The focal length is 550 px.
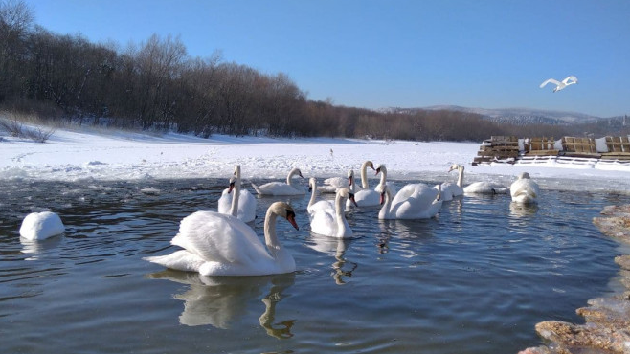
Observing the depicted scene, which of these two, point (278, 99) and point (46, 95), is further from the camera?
point (278, 99)

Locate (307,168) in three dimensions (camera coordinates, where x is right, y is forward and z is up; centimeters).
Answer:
(-26, 1982, 29)

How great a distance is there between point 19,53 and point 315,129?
3448cm

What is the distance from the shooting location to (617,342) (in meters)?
4.01

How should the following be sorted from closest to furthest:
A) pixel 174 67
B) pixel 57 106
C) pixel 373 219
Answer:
1. pixel 373 219
2. pixel 57 106
3. pixel 174 67

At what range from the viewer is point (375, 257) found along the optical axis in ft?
22.1

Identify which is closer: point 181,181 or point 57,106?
point 181,181

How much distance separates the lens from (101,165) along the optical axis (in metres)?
17.7

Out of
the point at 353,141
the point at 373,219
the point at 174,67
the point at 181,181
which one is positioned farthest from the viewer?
the point at 353,141

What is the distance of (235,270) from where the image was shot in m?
5.62

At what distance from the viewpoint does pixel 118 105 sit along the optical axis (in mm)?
45272

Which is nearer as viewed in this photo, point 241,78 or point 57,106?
point 57,106

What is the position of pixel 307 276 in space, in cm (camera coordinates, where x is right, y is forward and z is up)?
(-8, 578, -105)

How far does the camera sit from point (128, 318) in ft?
14.5

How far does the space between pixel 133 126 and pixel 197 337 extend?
3979 cm

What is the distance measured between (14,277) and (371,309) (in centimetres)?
350

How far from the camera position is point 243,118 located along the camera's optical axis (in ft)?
184

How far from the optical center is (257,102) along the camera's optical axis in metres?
59.5

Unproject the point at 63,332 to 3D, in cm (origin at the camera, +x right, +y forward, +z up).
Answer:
(-187, 410, -116)

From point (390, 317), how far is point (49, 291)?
122 inches

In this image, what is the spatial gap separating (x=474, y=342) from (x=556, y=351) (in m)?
0.55

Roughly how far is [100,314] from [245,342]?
135 centimetres

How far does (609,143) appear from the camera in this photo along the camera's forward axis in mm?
23562
